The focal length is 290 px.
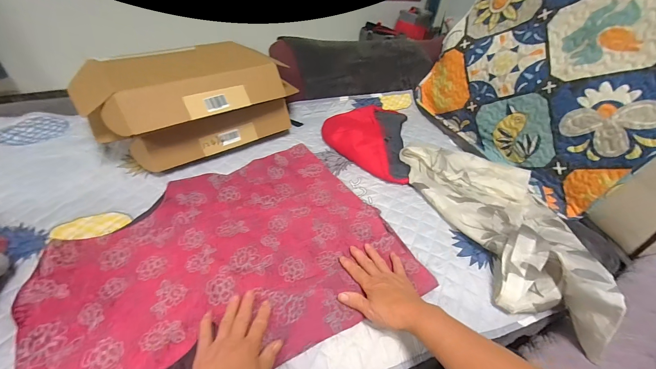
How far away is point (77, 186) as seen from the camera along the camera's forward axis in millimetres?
644

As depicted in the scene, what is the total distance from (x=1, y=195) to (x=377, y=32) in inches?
103.10

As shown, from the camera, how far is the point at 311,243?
1.883 feet

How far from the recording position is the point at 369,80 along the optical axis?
3.670ft

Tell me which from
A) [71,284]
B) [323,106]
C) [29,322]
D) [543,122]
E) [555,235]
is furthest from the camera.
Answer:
[323,106]

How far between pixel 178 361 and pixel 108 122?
473mm

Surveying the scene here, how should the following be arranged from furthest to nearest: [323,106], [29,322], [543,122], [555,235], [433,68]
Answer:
[433,68] > [323,106] > [543,122] > [555,235] > [29,322]

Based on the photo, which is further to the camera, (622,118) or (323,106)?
(323,106)

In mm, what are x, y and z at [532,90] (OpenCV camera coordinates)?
(578, -266, 816)

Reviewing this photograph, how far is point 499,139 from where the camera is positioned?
0.904 m

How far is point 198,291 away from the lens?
47.3 centimetres

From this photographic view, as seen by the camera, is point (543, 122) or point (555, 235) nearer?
point (555, 235)

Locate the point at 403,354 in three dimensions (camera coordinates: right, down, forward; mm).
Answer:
(117, 262, 446)

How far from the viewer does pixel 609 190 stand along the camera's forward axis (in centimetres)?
66.5

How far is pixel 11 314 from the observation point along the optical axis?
0.436 metres

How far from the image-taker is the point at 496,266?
575 millimetres

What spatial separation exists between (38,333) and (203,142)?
0.447 metres

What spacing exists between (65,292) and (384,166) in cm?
66.8

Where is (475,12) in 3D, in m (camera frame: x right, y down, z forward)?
(0.527, -0.615, 1.031)

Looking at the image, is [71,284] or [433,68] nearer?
[71,284]

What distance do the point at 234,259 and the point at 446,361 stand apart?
366 mm

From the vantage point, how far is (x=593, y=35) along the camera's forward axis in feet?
2.435

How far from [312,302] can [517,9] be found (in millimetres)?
1060
